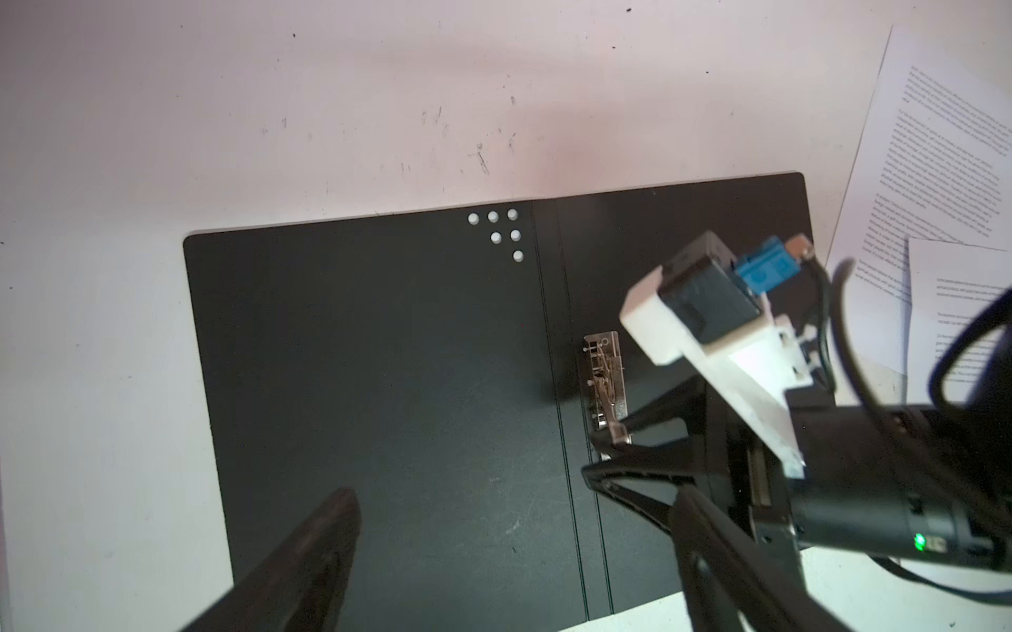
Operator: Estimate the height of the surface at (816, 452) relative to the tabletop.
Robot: Its height is 13.8cm.
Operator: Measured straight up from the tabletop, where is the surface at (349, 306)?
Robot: Its height is 0.0cm.
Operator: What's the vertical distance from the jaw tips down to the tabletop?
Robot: I'd estimate 16.8cm.
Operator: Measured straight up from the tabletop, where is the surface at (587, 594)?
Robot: It's 0.0cm up.
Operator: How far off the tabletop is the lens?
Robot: It's 26.3cm up.
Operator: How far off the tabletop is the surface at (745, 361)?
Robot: It's 14.1cm up.
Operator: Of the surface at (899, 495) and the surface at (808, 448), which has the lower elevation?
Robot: It's the surface at (808, 448).
